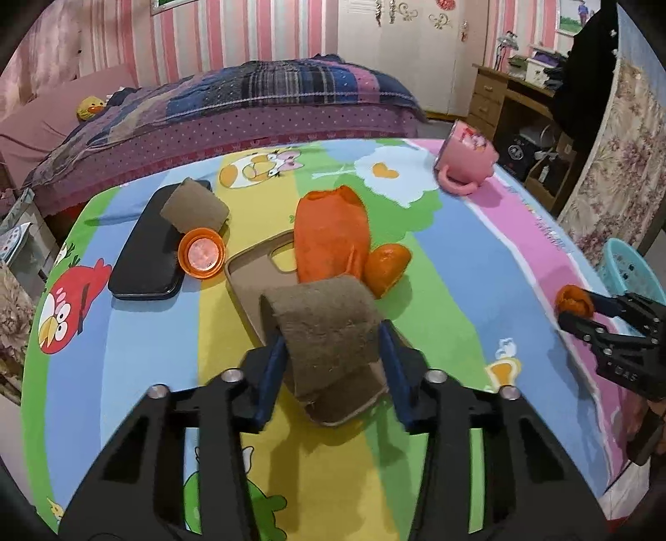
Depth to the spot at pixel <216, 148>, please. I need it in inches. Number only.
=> 34.1
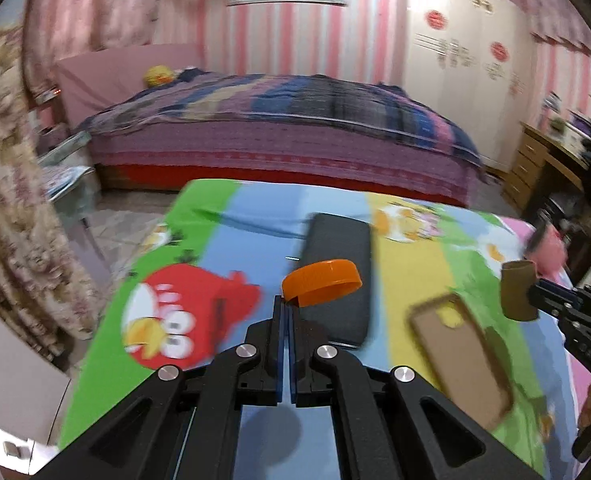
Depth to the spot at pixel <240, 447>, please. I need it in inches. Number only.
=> 4.8
